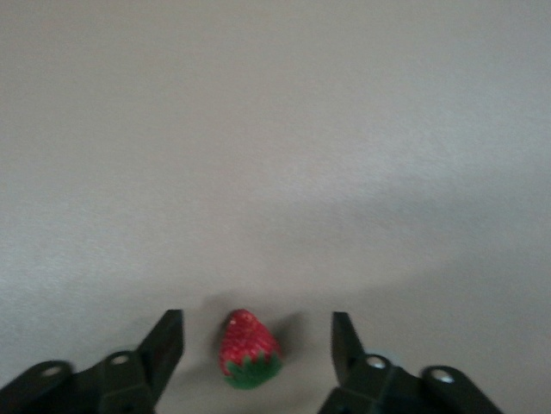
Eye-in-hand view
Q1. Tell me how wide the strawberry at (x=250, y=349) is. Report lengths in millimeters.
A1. approximately 28 mm

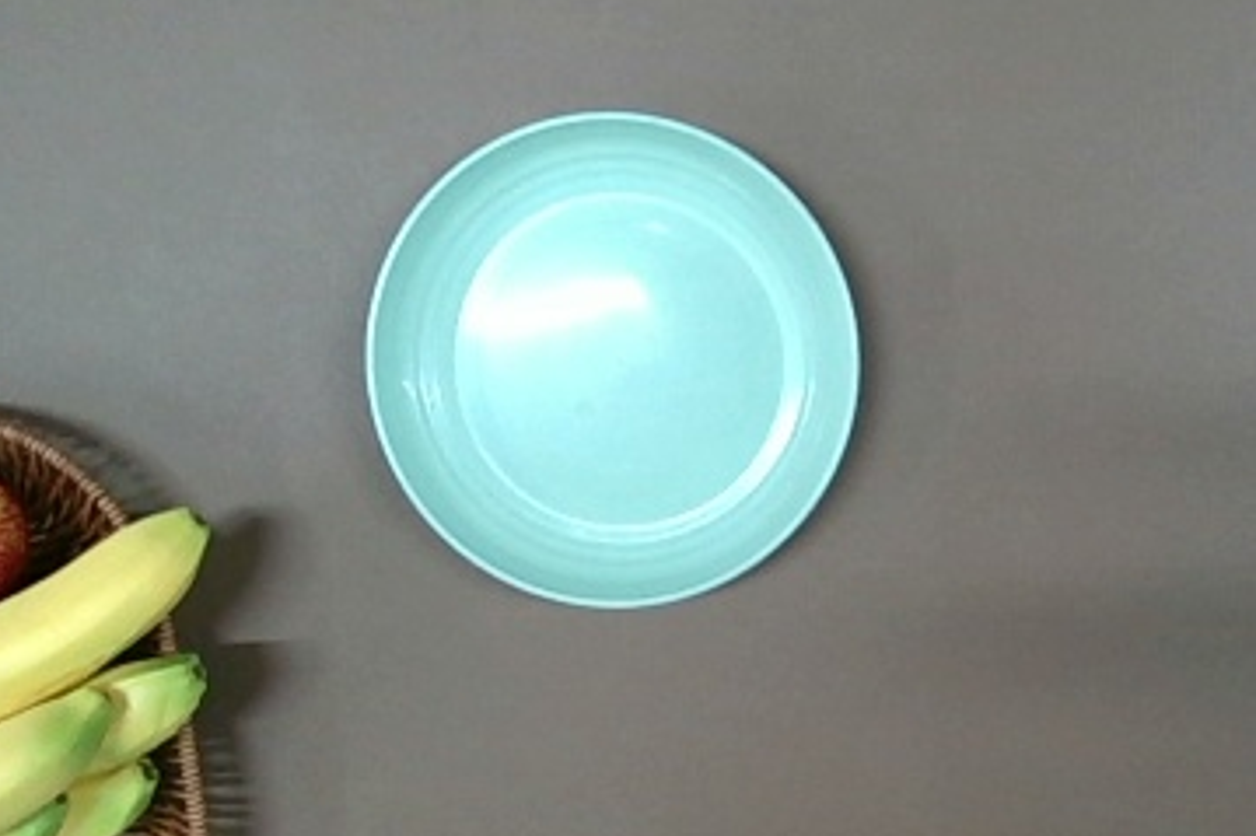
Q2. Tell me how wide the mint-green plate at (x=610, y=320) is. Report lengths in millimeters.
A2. approximately 198 mm

